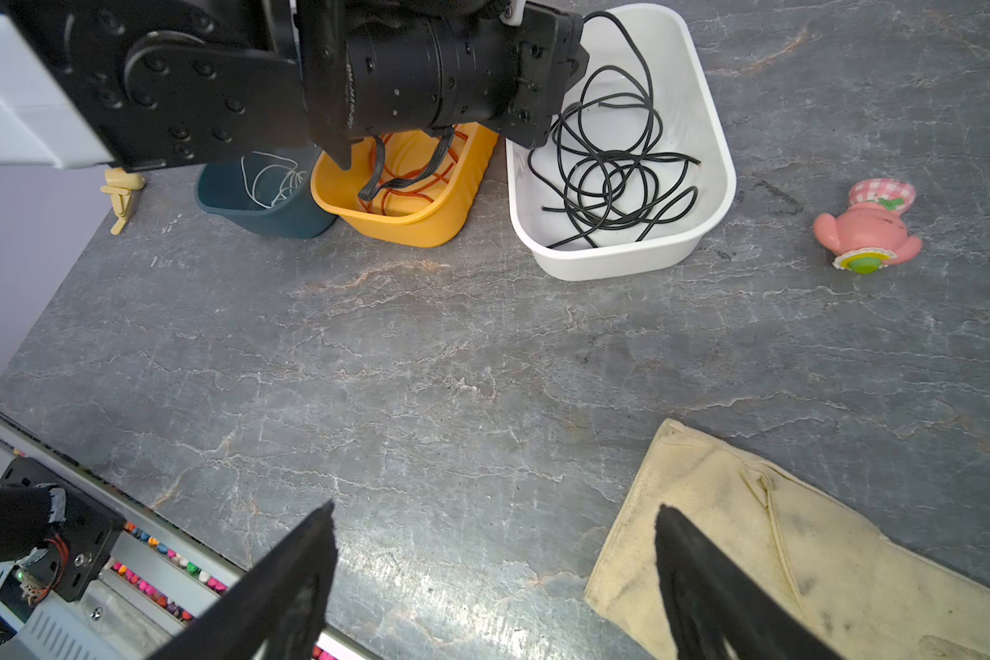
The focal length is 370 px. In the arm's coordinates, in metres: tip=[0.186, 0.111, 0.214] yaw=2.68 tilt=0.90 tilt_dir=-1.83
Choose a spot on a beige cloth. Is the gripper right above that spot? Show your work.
Beige cloth: at (885, 606)
Spot straight below the gripper: (559, 500)
Gap right in the picture ≈ 0.179 m
Gap up in the picture ≈ -0.052 m
Picture right, in the arm's axes = (cos(yaw), sin(yaw)) = (cos(2.68), sin(2.68)) = (-0.895, 0.445)
Picture up, in the arm's axes = (-sin(yaw), cos(yaw)) = (-0.445, -0.895)
Move = gap right × picture right + gap up × picture up = 0.179 × (-0.895, 0.445) + (-0.052) × (-0.445, -0.895) = (-0.137, 0.126) m
New position = tip + move = (0.186, 0.111) + (-0.137, 0.126) = (0.049, 0.237) m
Distance to move = √((-0.137)² + 0.126²) = 0.186 m
Lined up (within 0.02 m)? 0.186 ≥ 0.02, so no
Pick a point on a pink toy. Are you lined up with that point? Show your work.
Pink toy: at (867, 237)
Spot straight below the gripper: (559, 500)
Gap right in the picture ≈ 0.227 m
Gap up in the picture ≈ 0.155 m
Picture right, in the arm's axes = (cos(yaw), sin(yaw)) = (cos(2.68), sin(2.68)) = (-0.895, 0.445)
Picture up, in the arm's axes = (-sin(yaw), cos(yaw)) = (-0.445, -0.895)
Move = gap right × picture right + gap up × picture up = 0.227 × (-0.895, 0.445) + 0.155 × (-0.445, -0.895) = (-0.272, -0.038) m
New position = tip + move = (0.186, 0.111) + (-0.272, -0.038) = (-0.086, 0.073) m
Distance to move = √((-0.272)² + (-0.038)²) = 0.275 m
Lined up (within 0.02 m)? 0.275 ≥ 0.02, so no
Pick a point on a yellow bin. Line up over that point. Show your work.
Yellow bin: at (423, 221)
Spot straight below the gripper: (559, 500)
Gap right in the picture ≈ -0.098 m
Gap up in the picture ≈ 0.214 m
Picture right, in the arm's axes = (cos(yaw), sin(yaw)) = (cos(2.68), sin(2.68)) = (-0.895, 0.445)
Picture up, in the arm's axes = (-sin(yaw), cos(yaw)) = (-0.445, -0.895)
Move = gap right × picture right + gap up × picture up = -0.098 × (-0.895, 0.445) + 0.214 × (-0.445, -0.895) = (-0.008, -0.235) m
New position = tip + move = (0.186, 0.111) + (-0.008, -0.235) = (0.178, -0.124) m
Distance to move = √((-0.008)² + (-0.235)²) = 0.235 m
Lined up before moving (within 0.02 m)? 0.235 ≥ 0.02, so no
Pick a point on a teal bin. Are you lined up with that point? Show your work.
Teal bin: at (295, 218)
Spot straight below the gripper: (559, 500)
Gap right in the picture ≈ -0.255 m
Gap up in the picture ≈ 0.259 m
Picture right, in the arm's axes = (cos(yaw), sin(yaw)) = (cos(2.68), sin(2.68)) = (-0.895, 0.445)
Picture up, in the arm's axes = (-sin(yaw), cos(yaw)) = (-0.445, -0.895)
Move = gap right × picture right + gap up × picture up = -0.255 × (-0.895, 0.445) + 0.259 × (-0.445, -0.895) = (0.113, -0.345) m
New position = tip + move = (0.186, 0.111) + (0.113, -0.345) = (0.299, -0.234) m
Distance to move = √(0.113² + (-0.345)²) = 0.363 m
Lined up (within 0.02 m)? 0.363 ≥ 0.02, so no
